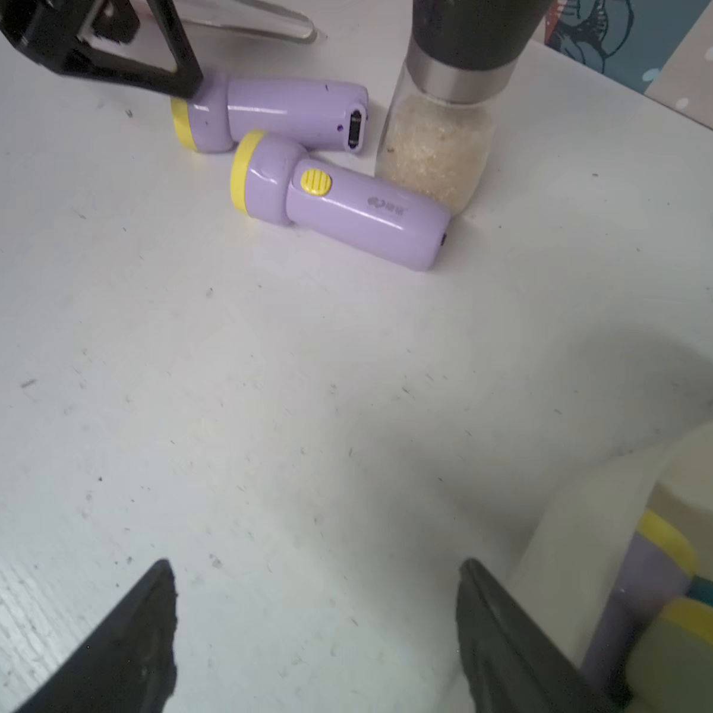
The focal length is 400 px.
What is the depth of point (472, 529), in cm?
19.1
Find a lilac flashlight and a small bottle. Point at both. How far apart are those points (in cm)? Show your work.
Lilac flashlight: at (286, 189), depth ≈ 21.9 cm
Small bottle: at (469, 35), depth ≈ 15.7 cm
Offset across the image ≈ 8.3 cm
Depth offset = 21.9 − 15.7 = 6.2 cm
Straight-line distance = √(offset across the image² + depth offset²) = √(8.3² + 6.2²) = 10.4 cm
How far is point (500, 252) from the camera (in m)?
0.246
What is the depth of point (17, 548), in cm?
18.9
